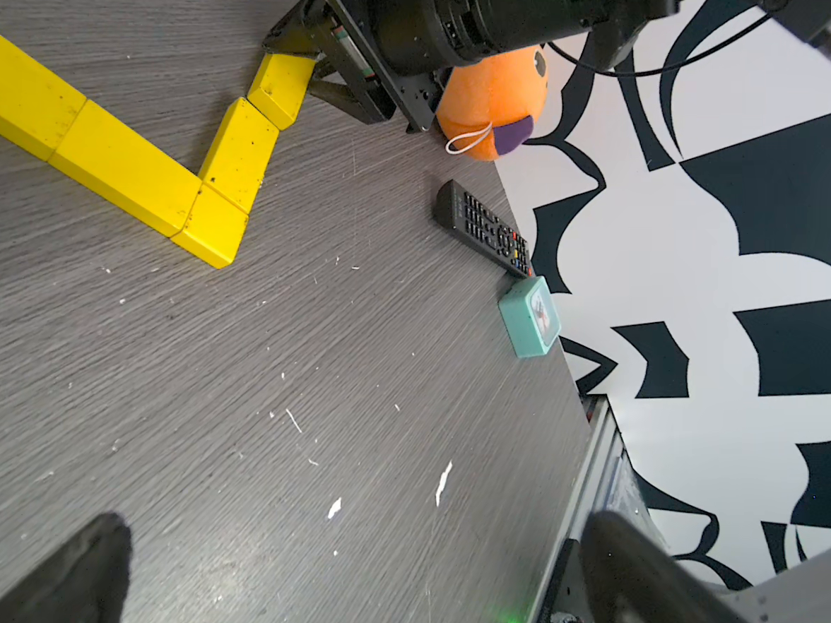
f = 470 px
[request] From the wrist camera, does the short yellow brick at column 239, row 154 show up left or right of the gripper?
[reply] left
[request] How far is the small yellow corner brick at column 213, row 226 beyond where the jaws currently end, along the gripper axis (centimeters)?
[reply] 16.5 centimeters
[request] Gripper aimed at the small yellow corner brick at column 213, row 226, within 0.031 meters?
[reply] no
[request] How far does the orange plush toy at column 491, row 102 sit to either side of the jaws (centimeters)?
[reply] right 11.7 centimeters
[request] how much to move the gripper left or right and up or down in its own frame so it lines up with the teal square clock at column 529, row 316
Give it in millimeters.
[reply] right 178 millimeters and down 154 millimeters
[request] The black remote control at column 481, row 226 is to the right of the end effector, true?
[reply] yes
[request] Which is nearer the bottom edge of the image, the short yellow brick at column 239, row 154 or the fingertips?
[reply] the fingertips
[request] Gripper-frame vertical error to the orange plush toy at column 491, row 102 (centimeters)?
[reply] up 3.1 centimeters
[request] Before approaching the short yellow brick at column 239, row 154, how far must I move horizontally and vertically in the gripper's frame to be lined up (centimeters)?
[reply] left 6.0 centimeters and up 2.5 centimeters
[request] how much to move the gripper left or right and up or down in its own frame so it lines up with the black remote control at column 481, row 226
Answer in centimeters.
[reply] right 12.6 centimeters and down 7.5 centimeters
